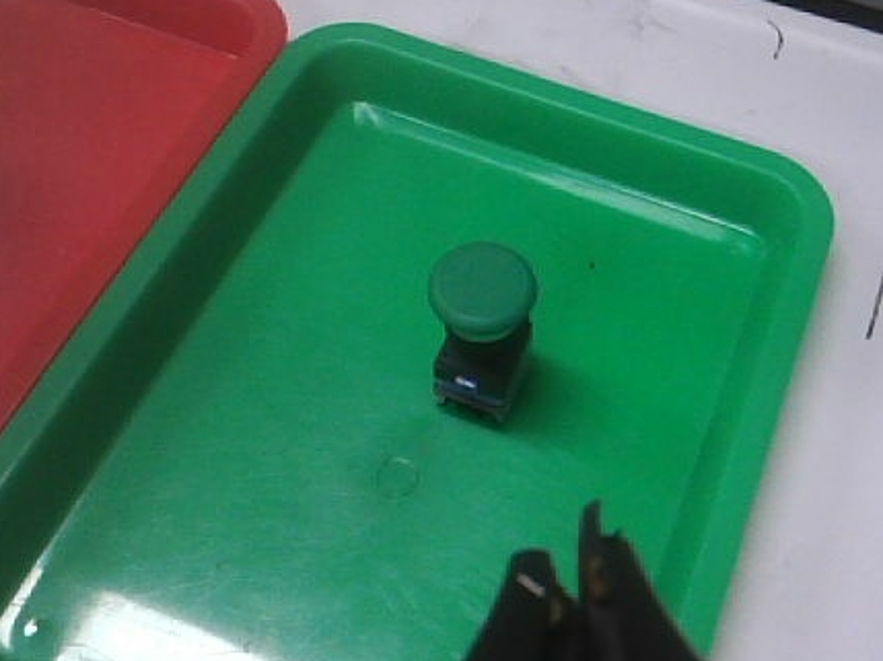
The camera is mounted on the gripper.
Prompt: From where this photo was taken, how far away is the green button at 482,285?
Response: 35.1 centimeters

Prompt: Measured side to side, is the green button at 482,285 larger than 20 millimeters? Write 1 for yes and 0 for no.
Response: 1

